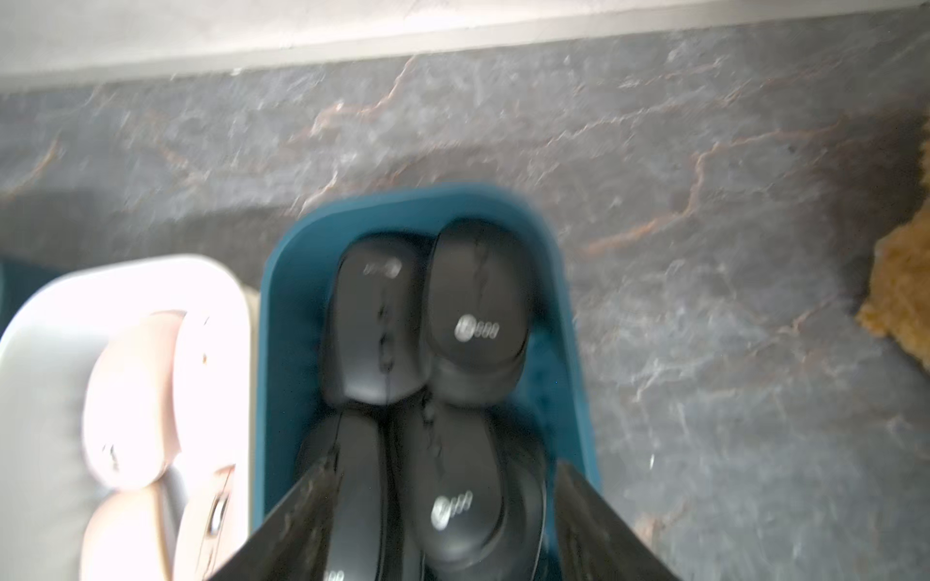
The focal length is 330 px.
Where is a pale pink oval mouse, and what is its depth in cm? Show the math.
Position in the image: (131, 434)
Endpoints: (86, 399), (172, 401)
Span in the image = √((172 − 86)² + (401 − 399)²) = 86 px
Physical span ≈ 5.2 cm
Depth = focal length × physical span / span in the image = 330 × 5.2 / 86 = 20.0 cm
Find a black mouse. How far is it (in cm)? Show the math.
Position in the image: (479, 275)
Endpoints: (465, 405), (487, 222)
Span in the image = √((487 − 465)² + (405 − 222)²) = 184 px
Physical span ≈ 9.3 cm
Depth = focal length × physical span / span in the image = 330 × 9.3 / 184 = 16.7 cm
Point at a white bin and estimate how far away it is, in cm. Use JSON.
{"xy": [63, 328], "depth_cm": 20.8}
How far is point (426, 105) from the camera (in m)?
0.27
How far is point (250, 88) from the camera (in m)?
0.29
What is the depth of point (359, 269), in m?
0.19
